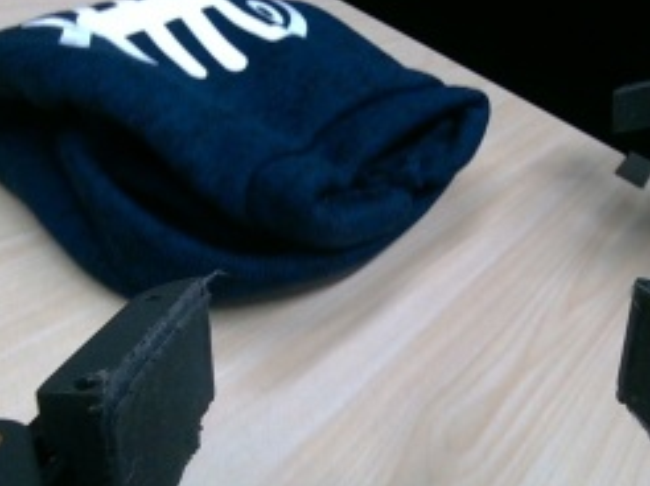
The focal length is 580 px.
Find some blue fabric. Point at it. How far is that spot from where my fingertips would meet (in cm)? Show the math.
Where the fingertips would meet: at (416, 315), depth ≈ 11.4 cm
Blue fabric: at (210, 136), depth ≈ 18.7 cm
Ahead = object depth - fingertip depth = 18.7 - 11.4 = 7.3 cm
Right of the fingertips ≈ -6.1 cm
Down from the fingertips ≈ -5.4 cm
Distance = √(ahead² + right² + down²) = √(7.3² + (-6.1)² + (-5.4)²) = 10.9 cm
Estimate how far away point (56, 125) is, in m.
0.196
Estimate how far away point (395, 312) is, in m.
0.223
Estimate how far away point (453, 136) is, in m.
0.267
